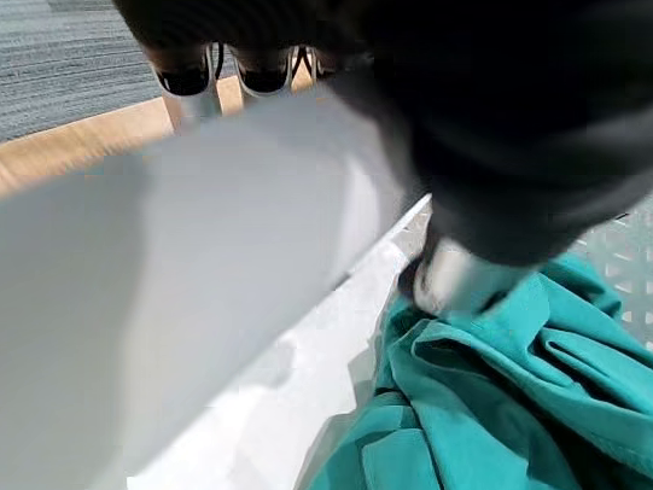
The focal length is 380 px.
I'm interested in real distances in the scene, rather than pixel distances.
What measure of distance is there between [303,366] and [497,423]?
9.9 centimetres

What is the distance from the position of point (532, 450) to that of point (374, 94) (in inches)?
5.11

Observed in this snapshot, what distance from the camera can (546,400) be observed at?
127 mm

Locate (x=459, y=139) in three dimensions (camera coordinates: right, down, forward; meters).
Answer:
(0.022, -0.018, 0.063)

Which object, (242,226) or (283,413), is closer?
(242,226)

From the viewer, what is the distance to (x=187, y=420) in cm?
6.1

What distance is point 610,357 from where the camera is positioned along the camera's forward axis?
15.4cm

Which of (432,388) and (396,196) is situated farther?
(432,388)

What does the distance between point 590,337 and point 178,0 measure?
19.4 centimetres

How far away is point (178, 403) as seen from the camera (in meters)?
0.060

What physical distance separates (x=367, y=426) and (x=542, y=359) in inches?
2.96

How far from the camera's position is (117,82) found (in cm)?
72.2

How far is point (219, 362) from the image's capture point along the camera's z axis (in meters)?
0.064

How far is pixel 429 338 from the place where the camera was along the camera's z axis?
0.148 metres

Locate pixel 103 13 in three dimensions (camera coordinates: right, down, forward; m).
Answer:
(-0.455, -0.469, 0.765)

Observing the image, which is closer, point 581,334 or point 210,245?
point 210,245

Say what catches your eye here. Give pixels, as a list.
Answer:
- teal cloth (509,415)

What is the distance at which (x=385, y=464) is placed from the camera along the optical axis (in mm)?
122
